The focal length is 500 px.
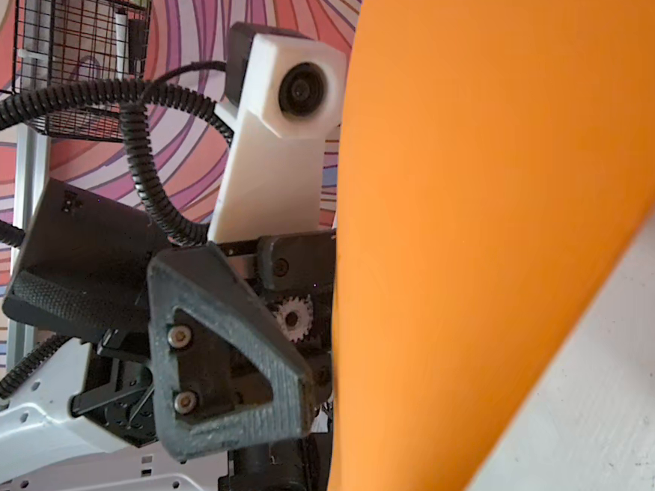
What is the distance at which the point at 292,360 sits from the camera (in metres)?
0.139

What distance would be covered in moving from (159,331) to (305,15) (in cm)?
57.0

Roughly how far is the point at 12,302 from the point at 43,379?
9.5 cm

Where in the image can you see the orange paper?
[522, 139]

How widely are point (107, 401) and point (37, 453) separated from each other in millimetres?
63

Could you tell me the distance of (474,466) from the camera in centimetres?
6.7

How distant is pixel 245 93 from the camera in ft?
0.644

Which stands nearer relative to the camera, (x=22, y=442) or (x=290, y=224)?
(x=290, y=224)

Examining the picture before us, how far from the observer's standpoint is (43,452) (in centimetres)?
31.9

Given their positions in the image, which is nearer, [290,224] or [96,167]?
[290,224]

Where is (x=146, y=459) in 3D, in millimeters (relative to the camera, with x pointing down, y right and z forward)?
(167, -150, 434)

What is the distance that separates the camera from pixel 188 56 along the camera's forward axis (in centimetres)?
64.1

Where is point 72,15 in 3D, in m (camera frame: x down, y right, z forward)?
(-0.227, -0.267, 0.548)

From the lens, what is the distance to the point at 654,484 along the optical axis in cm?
24.4

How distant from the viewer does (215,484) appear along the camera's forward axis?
43.6 cm

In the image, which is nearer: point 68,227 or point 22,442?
point 68,227

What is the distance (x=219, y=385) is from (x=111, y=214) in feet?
0.396

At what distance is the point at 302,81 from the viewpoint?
7.80 inches
